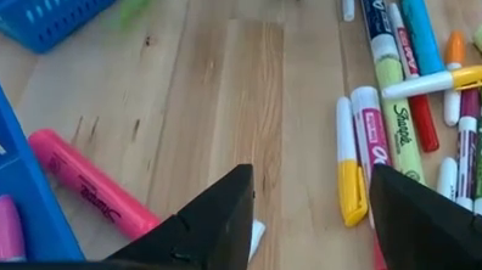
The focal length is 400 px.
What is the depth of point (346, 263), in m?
0.213
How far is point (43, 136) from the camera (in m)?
0.226
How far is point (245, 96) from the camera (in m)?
0.271
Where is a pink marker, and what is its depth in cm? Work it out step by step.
Pixel: (79, 176)
Edges: (81, 196), (101, 171)
Size in pixels = √((101 − 81)² + (196 − 171)²) = 32 px
Physical size ≈ 1.6 cm
Depth = focal length × physical size ÷ size in pixels = 400 × 1.6 ÷ 32 = 20.0 cm
